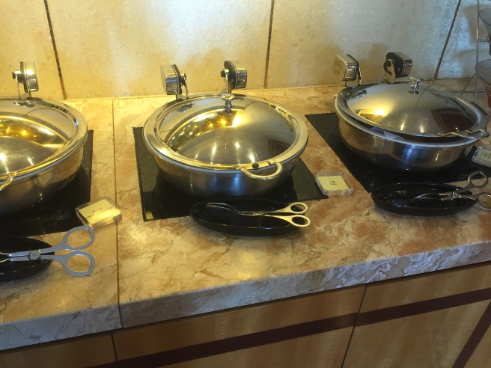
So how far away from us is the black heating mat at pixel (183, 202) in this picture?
1.60 metres.
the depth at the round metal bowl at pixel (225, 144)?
1.55 metres.
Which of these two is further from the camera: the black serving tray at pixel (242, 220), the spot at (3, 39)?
The spot at (3, 39).
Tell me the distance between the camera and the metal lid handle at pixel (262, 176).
1.46 metres.
